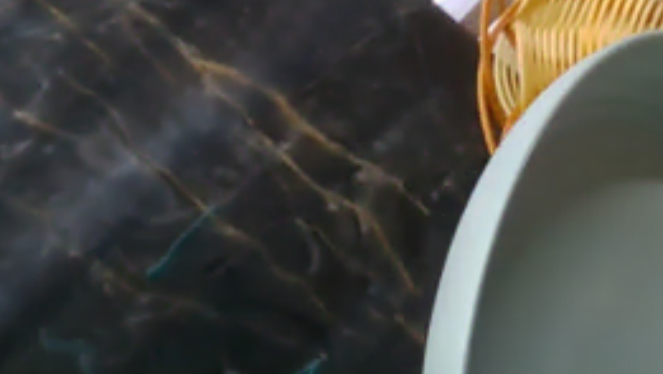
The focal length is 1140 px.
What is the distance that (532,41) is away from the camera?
15.41 inches

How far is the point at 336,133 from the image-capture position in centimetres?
41.8

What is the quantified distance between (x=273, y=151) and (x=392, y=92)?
0.157 feet

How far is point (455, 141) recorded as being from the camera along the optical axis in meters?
0.416

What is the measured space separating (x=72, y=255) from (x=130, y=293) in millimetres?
25

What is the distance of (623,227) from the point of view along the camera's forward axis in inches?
9.24

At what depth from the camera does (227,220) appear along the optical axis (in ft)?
1.380

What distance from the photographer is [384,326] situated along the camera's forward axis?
42.0cm

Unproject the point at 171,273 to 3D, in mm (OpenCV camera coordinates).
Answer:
(-57, 30, 422)

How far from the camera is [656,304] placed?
238 mm

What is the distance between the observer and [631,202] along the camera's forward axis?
0.236m

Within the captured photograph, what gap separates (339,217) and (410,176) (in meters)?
0.030

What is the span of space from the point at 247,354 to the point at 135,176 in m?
0.075

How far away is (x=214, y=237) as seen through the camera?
16.57 inches

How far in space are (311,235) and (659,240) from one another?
19.6 cm

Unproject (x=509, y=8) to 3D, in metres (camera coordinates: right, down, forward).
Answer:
(0.060, -0.060, 0.383)

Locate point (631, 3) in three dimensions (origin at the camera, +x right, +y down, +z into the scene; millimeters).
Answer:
(107, -65, 400)
